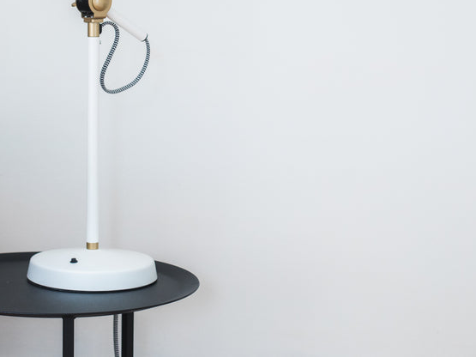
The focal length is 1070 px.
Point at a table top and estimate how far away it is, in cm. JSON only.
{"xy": [31, 298], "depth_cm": 127.8}
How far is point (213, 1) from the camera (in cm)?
166.7
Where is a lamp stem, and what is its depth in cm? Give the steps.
Pixel: (93, 144)
Opposite edges: (91, 249), (98, 27)
Size in the image = √((98 − 91)² + (249 − 27)²) = 222 px
Real size ≈ 28.8 cm
Distance from the camera = focal length × real size ÷ size in the image = 1070 × 28.8 ÷ 222 = 138.8 cm
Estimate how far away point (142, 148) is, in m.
1.667
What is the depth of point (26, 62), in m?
1.669
